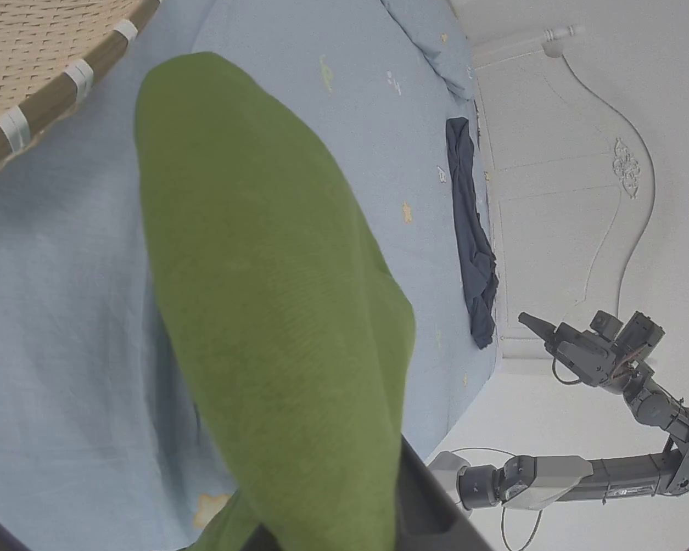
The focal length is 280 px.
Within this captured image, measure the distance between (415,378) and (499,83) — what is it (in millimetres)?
1295

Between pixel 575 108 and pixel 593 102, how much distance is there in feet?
0.275

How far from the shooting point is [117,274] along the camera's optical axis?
13.7 cm

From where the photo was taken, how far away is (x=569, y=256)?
83.7 centimetres

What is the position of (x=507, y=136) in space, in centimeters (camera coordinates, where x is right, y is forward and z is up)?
(66.0, 99.0, 57.4)

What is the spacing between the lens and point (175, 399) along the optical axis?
0.156 m

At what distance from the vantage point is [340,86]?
0.316 m

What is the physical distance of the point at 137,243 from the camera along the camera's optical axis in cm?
14.6

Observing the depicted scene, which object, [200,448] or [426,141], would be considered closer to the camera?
[200,448]

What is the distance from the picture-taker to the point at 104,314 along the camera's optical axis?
12.9cm

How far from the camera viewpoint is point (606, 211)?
75.1 centimetres

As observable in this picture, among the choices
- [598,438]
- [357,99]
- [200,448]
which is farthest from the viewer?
[598,438]

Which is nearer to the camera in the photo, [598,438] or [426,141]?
[426,141]

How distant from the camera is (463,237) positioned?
0.675 m

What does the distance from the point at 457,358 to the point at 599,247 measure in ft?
2.358

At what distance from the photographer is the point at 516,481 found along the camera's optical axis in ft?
1.202

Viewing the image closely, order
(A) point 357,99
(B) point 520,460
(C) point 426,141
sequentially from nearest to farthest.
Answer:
(A) point 357,99
(B) point 520,460
(C) point 426,141

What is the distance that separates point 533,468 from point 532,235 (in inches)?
32.56

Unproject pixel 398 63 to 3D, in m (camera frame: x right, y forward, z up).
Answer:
(0.099, 0.467, 0.412)

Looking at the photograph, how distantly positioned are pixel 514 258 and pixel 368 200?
2.849 feet

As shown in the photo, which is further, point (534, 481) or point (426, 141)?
point (426, 141)

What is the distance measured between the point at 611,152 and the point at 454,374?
1.004 metres

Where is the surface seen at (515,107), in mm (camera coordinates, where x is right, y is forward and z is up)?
(706, 962, 710)
